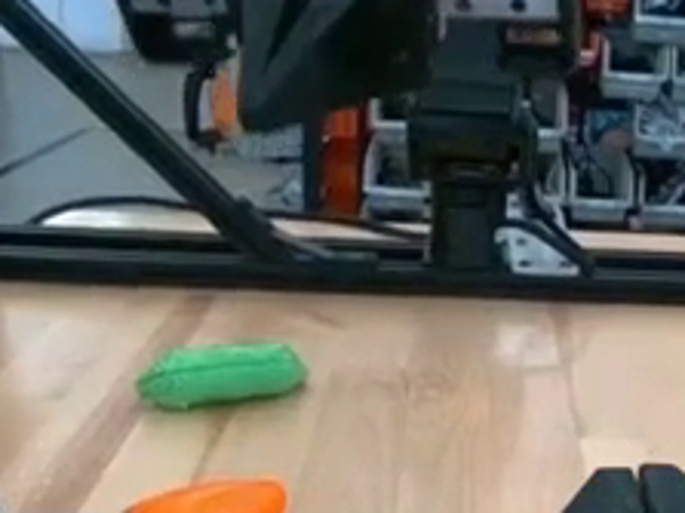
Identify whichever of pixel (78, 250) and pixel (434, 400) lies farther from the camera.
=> pixel (78, 250)
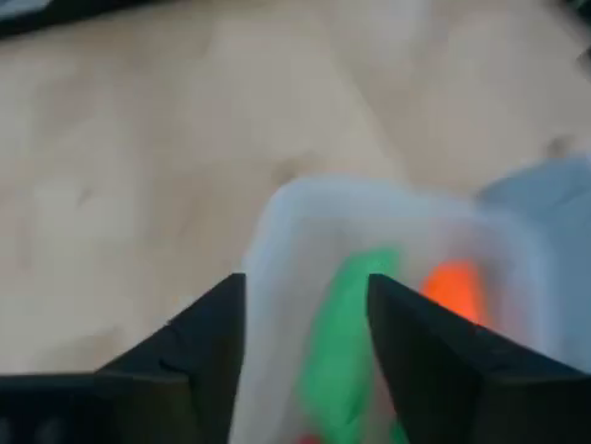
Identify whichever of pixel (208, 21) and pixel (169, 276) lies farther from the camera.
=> pixel (208, 21)
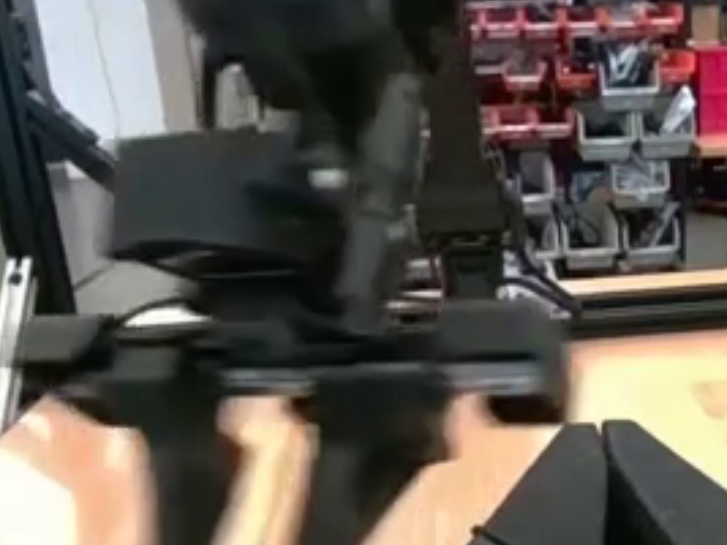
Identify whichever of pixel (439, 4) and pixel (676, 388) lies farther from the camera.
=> pixel (676, 388)
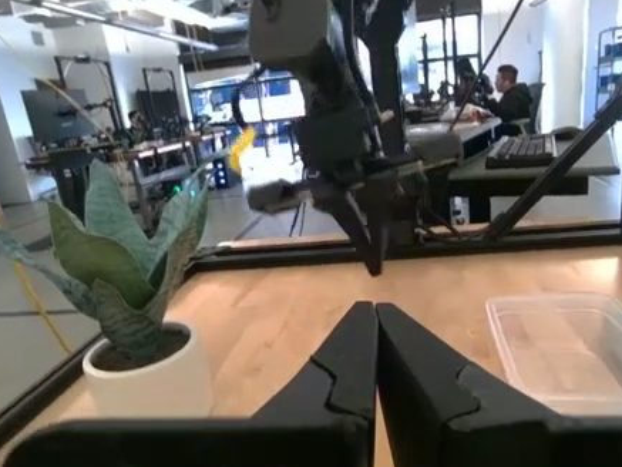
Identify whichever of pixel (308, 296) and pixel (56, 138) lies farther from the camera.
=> pixel (56, 138)
